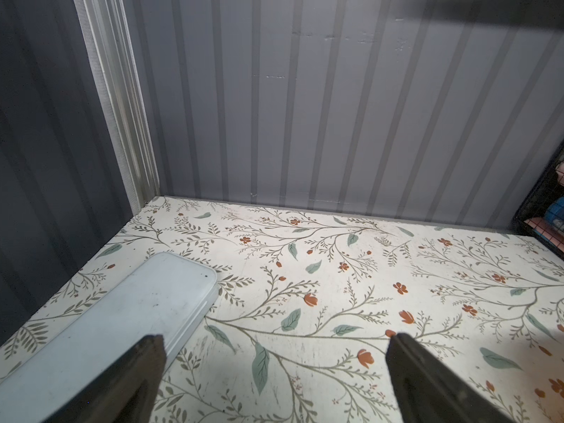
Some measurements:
[request] Please estimate how far the point at (155, 395) lies from the point at (173, 47). Measure in m. Answer in a sentence.
[reply] The 3D distance between the point at (155, 395) and the point at (173, 47) comes to 0.412 meters.
[request] distance from camera to the point at (178, 167)? Measure in m. Answer in a sentence.
[reply] As far as I can tell, the point at (178, 167) is 0.446 meters from the camera.
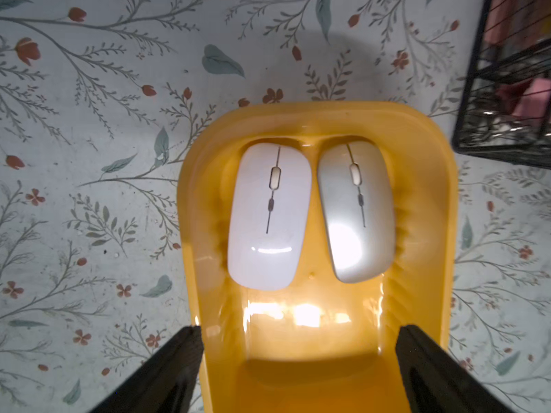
[request] Please estimate how far the point at (26, 224) lies from the point at (506, 67). Measure in m. Answer in a sentence.
[reply] The 3D distance between the point at (26, 224) and the point at (506, 67) comes to 0.380 meters.
[request] distance from camera to the point at (506, 67)? Measure in m. Answer in a sentence.
[reply] As far as I can tell, the point at (506, 67) is 0.154 meters from the camera.
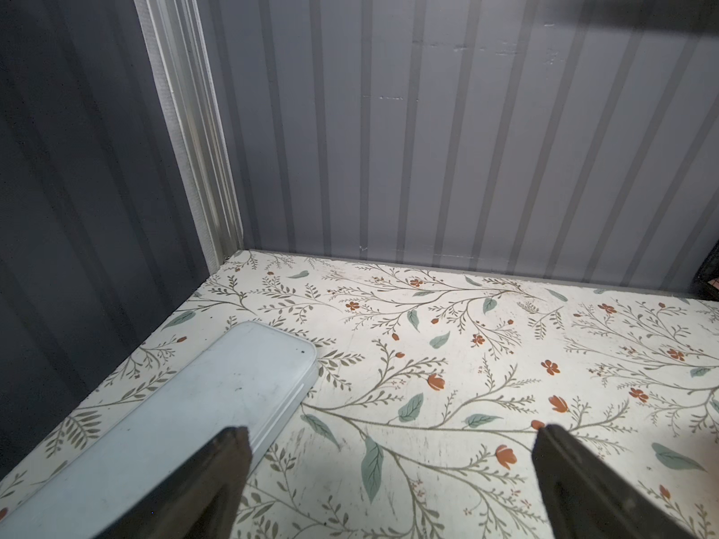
[request] Please estimate how far the point at (308, 176) lies from the point at (621, 25). Measure in m. Answer in a sentence.
[reply] The 3D distance between the point at (308, 176) and the point at (621, 25) comes to 0.381 meters.
[request] distance from camera to the point at (449, 400)? Measure in m. Answer in a sentence.
[reply] As far as I can tell, the point at (449, 400) is 0.251 meters from the camera.
